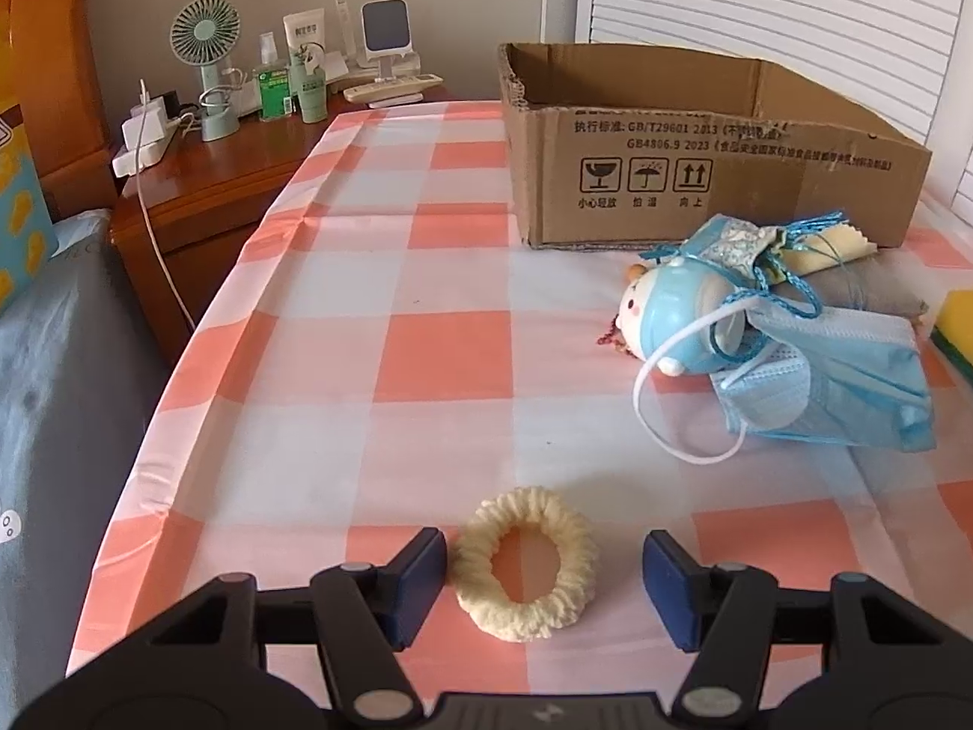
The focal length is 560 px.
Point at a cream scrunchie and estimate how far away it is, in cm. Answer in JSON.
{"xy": [510, 620], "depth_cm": 13.9}
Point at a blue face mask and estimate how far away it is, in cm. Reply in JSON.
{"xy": [838, 376], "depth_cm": 14.9}
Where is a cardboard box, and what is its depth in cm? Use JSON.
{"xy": [630, 144], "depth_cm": 24.3}
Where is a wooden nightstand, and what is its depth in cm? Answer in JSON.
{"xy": [206, 194], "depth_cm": 48.6}
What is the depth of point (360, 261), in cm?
27.3
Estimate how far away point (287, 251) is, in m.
0.273
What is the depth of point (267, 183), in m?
0.510
